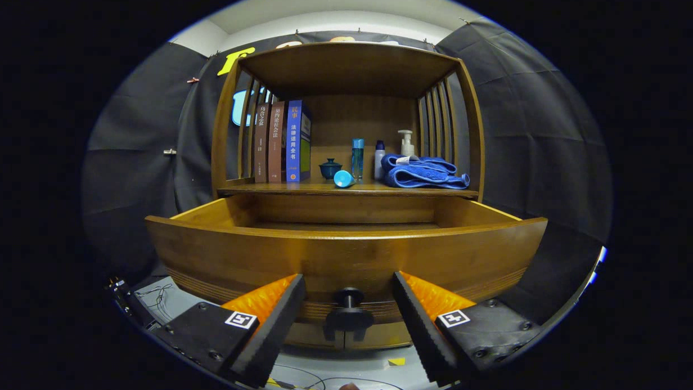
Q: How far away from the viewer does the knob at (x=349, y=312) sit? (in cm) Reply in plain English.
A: 10.6 cm.
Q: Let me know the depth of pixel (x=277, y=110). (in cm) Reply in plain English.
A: The camera is 45.2 cm from pixel (x=277, y=110).
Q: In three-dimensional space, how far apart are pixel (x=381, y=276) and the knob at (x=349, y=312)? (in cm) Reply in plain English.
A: ~5.2 cm
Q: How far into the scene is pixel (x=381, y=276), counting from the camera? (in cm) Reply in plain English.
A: Close to 14.6 cm.
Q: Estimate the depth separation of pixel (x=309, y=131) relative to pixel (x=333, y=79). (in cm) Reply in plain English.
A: by 12.5 cm
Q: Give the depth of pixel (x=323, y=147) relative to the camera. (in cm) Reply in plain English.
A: 63.2 cm or so.
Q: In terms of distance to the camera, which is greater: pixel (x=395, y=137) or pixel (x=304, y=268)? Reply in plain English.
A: The farther one is pixel (x=395, y=137).
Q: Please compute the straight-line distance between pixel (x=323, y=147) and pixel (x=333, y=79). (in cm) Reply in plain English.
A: Around 28.1 cm, point to point.
